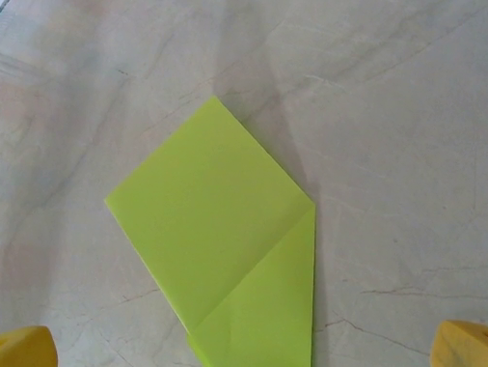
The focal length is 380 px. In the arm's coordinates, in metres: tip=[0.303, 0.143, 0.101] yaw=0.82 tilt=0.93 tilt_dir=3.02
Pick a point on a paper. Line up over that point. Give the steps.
Paper: pixel (222, 259)
Spot straight below the gripper: (374, 323)
Error right in the image: about -0.072 m
Error up in the image: about 0.031 m
Image right, in the arm's axes = (cos(yaw), sin(yaw)) = (cos(0.82), sin(0.82)) = (0.682, 0.731)
Image up, in the arm's axes = (-sin(yaw), cos(yaw)) = (-0.731, 0.682)
Move = error right * image right + error up * image up = -0.072 * (0.682, 0.731) + 0.031 * (-0.731, 0.682) = (-0.072, -0.031) m
Target = tip + move = (0.303, 0.143) + (-0.072, -0.031) = (0.231, 0.112) m
Distance to move = sqrt((-0.072)^2 + (-0.031)^2) = 0.078 m
Lined up before the move (within 0.02 m)? 0.078 >= 0.02, so no
